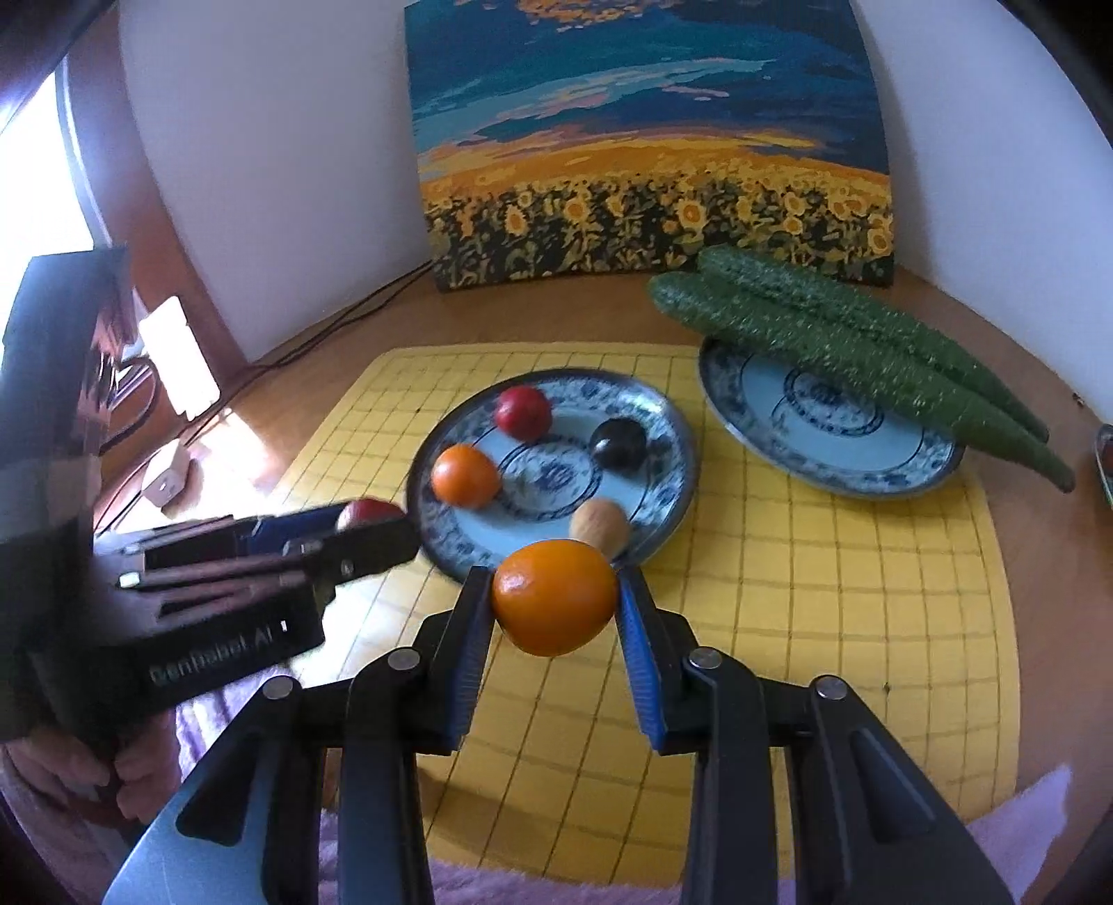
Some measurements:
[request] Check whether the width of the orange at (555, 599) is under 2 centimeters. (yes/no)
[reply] No
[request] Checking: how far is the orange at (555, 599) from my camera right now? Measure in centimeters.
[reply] Approx. 10.4 centimeters
